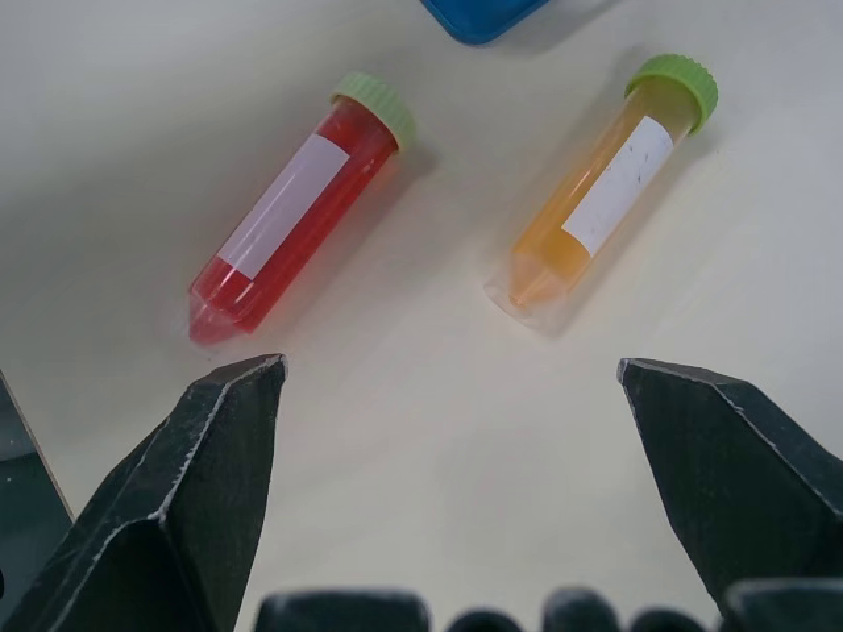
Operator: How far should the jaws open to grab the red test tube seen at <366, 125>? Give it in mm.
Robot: 26 millimetres.
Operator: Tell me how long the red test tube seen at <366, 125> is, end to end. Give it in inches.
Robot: 4.5 inches.
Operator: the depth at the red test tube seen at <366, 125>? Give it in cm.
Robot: 18.7 centimetres.
